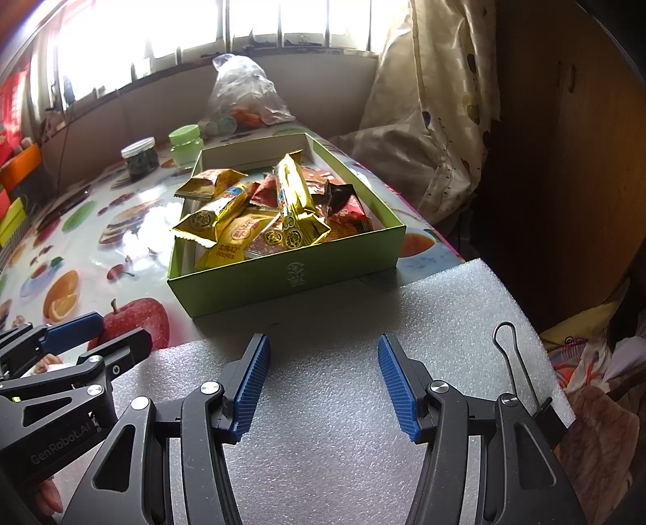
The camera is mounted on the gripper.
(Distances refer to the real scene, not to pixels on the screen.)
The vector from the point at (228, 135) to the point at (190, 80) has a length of 24 centimeters.
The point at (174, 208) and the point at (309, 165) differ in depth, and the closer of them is the point at (174, 208).
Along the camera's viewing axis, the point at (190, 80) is 43 centimeters out.
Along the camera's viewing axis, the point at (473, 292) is 14 centimeters out.
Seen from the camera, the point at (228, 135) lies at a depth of 47 centimeters.
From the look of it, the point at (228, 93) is 40 centimeters from the camera.
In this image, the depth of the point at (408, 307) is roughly 14 centimeters.
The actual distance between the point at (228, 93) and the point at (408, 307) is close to 55 centimeters.
